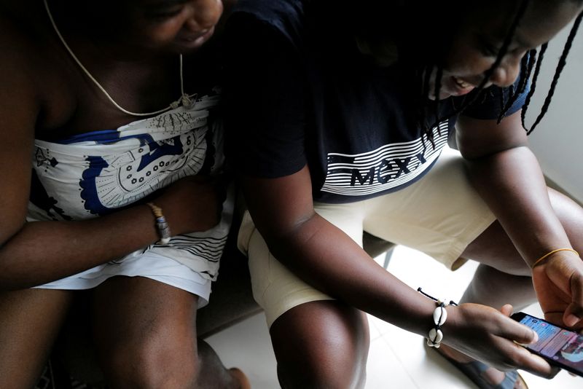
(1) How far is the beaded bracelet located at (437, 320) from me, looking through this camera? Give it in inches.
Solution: It's roughly 33.6 inches from the lens.
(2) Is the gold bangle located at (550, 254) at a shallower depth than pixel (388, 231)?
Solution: Yes.
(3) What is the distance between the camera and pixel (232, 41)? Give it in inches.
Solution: About 29.9 inches from the camera.
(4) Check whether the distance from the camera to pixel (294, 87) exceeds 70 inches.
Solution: No.
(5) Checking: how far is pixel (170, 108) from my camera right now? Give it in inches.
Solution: I'd say 32.5 inches.
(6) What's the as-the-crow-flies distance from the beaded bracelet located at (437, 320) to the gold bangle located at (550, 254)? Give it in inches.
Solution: Estimated: 7.2 inches.
